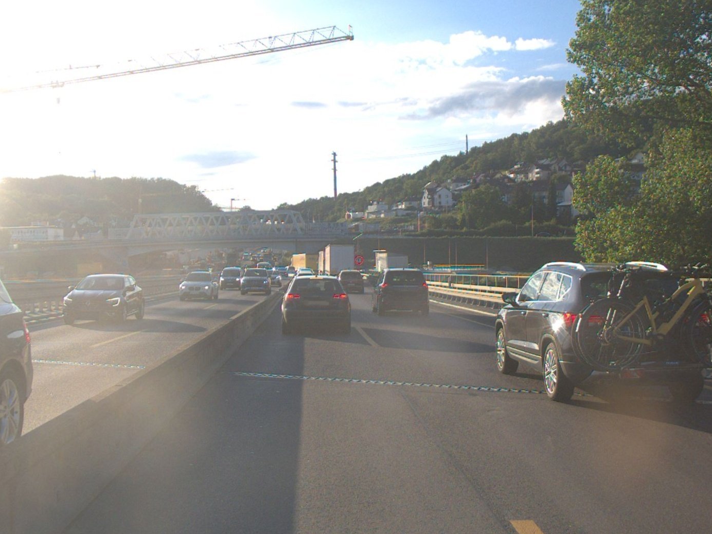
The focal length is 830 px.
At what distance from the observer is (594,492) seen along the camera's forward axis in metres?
5.98

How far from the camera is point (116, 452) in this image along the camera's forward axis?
20.4ft

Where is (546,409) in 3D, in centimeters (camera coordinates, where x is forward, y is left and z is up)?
(940, -214, -153)

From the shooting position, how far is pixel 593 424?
8420mm

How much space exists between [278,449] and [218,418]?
5.58ft

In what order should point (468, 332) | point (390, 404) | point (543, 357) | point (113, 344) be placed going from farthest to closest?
point (468, 332)
point (113, 344)
point (543, 357)
point (390, 404)

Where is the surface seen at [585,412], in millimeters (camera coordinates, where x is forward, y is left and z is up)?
(8955, -2462, -1492)

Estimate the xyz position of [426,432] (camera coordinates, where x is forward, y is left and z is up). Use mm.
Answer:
(8049, -676, -1526)

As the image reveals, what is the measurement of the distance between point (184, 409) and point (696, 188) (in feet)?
114

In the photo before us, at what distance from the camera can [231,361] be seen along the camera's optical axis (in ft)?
46.6

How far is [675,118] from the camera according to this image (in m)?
42.1

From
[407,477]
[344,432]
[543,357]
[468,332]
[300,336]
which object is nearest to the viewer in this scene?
[407,477]

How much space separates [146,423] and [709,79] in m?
37.2

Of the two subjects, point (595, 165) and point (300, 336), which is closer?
point (300, 336)

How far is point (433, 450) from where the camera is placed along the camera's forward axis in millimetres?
7219

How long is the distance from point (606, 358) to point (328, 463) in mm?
2940

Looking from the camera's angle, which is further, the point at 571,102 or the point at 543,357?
the point at 571,102

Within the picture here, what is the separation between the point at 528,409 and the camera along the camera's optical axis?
933 cm

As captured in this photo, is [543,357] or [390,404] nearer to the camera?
[390,404]

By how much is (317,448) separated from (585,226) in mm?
41494

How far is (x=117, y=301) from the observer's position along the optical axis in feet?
83.8

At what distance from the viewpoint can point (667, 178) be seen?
151ft

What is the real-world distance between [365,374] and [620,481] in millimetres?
6593
